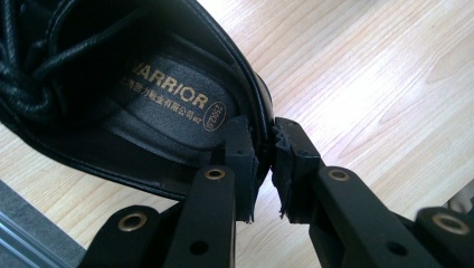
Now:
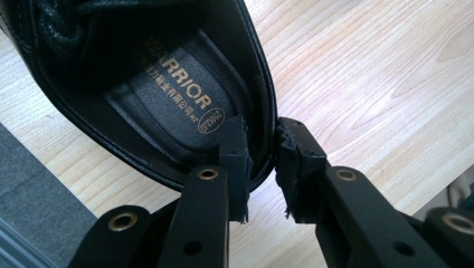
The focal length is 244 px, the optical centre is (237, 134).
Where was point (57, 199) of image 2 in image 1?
hidden
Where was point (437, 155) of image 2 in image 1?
[431, 175]
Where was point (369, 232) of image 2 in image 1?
on the gripper
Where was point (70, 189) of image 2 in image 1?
[69, 234]
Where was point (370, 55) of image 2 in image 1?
[354, 84]
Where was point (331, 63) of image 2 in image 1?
[313, 96]
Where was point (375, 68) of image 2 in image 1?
[359, 97]
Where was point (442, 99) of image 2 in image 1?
[433, 120]
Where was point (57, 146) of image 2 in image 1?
[54, 196]
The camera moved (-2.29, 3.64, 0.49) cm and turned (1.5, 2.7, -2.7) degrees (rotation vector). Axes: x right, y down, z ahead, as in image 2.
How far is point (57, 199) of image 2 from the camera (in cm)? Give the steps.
Match in image 1: hidden, so can't triangulate
Estimated depth ≈ 80.5 cm
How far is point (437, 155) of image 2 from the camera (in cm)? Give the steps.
Match in image 1: (431, 175)
Lens distortion: small
Without the rotation = (431, 175) rotated by (-1.5, -2.7, 2.7) degrees = (412, 189)
Parallax in y = 189 - 155 = 34 px
Pixels from centre = 189 - 134 = 55 px
Depth = (focal length · move down - pixels from centre · move ahead) / parallax = (244 · 3.64 - 55 · 0.49) / 34 = (888.16 - 26.95) / 34 = 861.21 / 34 = 25.3 cm
